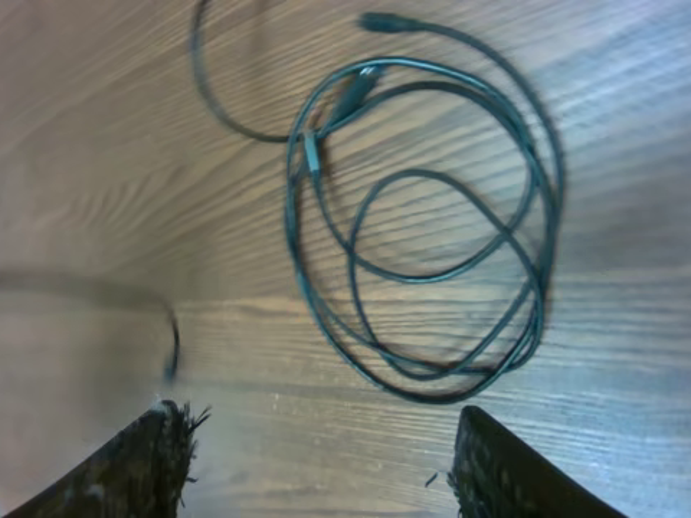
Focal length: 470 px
Q1. Camera-to-spot at pixel (465, 298) range?
(A) 0.190 metres
(B) 0.288 metres
A1. (B) 0.288 metres

Q2. What's the depth of the spot at pixel (395, 324) in this frame?
(A) 0.317 metres
(B) 0.641 metres
A2. (A) 0.317 metres

Q3. Distance of the spot at pixel (143, 153) from the lens?
(A) 0.744 metres
(B) 0.411 metres
(C) 1.346 metres
(D) 2.435 metres
A3. (B) 0.411 metres

Q4. At what distance from the camera does the spot at pixel (444, 288) appear?
(A) 0.423 metres
(B) 0.294 metres
A4. (B) 0.294 metres

Q5. distance the spot at pixel (465, 298) and the spot at pixel (143, 153)
(A) 0.307 metres
(B) 0.574 metres
(C) 1.072 metres
(D) 2.003 metres
A5. (A) 0.307 metres

Q6. The spot at pixel (435, 68) — depth?
(A) 1.246 metres
(B) 0.571 metres
(C) 0.120 metres
(D) 0.262 metres
A6. (D) 0.262 metres

